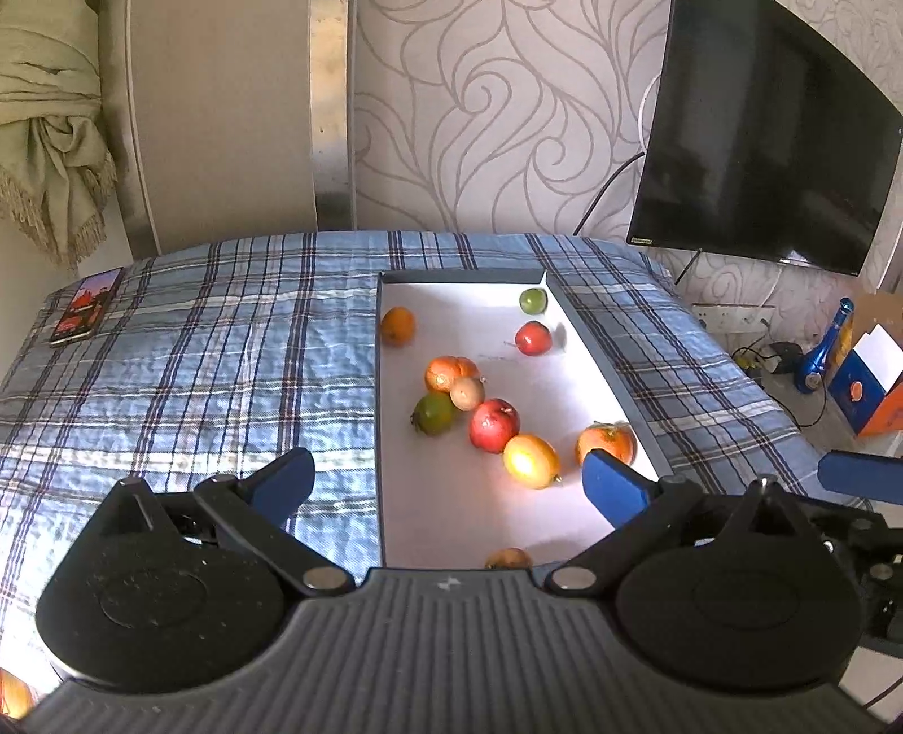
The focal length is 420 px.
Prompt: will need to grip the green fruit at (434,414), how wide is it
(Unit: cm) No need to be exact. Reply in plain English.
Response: Best guess: 3 centimetres.

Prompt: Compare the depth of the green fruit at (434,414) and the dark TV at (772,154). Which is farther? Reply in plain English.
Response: The dark TV is the farther one.

